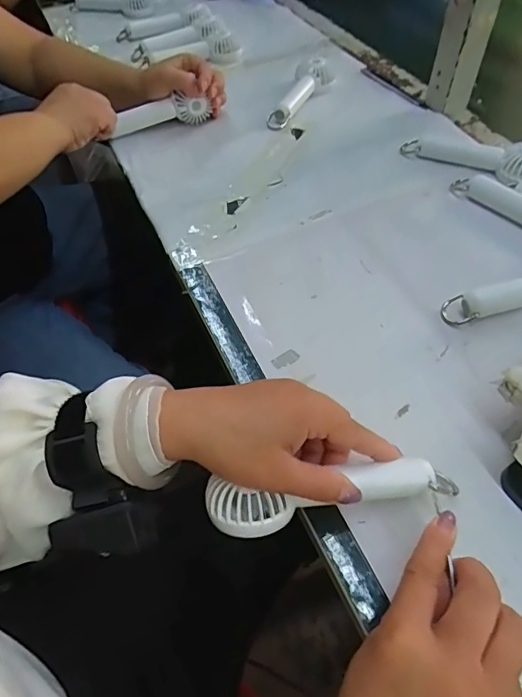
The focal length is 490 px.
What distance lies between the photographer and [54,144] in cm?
50.9

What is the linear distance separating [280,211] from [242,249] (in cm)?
7.3

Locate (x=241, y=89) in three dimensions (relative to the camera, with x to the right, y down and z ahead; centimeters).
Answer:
(-2.8, -36.7, 69.1)

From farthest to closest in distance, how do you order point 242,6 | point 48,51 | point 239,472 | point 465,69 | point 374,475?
point 242,6 > point 48,51 > point 465,69 > point 374,475 > point 239,472

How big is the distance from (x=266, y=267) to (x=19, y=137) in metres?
0.270

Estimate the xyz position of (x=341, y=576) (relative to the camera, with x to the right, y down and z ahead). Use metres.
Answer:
(0.051, 0.145, 0.311)

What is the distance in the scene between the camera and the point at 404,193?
56.0 centimetres

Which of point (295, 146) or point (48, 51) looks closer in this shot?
point (295, 146)

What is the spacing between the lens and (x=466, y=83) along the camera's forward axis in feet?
2.026

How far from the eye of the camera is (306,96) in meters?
0.678

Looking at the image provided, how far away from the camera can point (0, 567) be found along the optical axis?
0.353m

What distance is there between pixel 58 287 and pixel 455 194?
618 mm

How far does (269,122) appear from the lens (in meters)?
0.641

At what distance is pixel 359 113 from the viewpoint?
665 millimetres

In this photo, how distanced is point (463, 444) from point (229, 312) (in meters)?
0.226

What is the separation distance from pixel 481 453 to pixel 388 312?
146 millimetres

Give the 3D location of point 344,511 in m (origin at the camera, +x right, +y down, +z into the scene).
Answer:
(0.057, 0.110, 0.330)

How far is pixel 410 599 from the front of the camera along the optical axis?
0.250 meters

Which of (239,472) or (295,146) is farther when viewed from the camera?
(295,146)

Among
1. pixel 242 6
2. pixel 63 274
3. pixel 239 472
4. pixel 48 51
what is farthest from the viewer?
pixel 242 6

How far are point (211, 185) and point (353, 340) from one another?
0.266 meters

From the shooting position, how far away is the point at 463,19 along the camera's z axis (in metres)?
0.570

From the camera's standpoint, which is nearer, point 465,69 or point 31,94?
point 465,69
